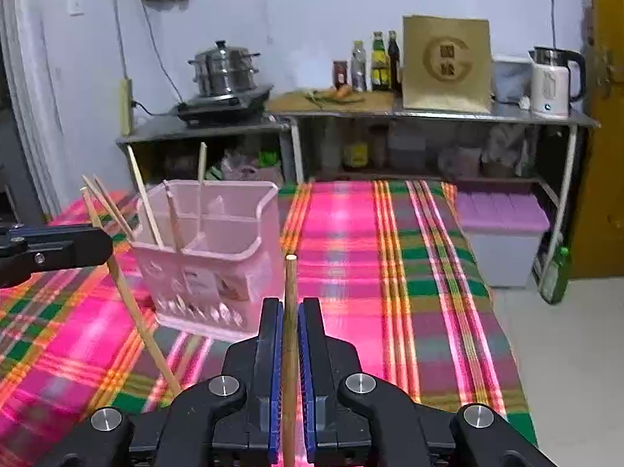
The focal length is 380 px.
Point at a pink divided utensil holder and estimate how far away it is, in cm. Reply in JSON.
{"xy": [215, 257], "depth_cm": 33.0}
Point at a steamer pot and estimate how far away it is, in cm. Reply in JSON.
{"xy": [225, 66], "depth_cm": 136.9}
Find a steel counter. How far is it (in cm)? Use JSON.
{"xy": [442, 115], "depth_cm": 109.3}
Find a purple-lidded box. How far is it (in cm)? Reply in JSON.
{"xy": [505, 213], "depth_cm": 127.6}
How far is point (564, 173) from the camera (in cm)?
107.4
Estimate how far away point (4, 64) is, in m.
1.073
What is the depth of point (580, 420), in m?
0.746
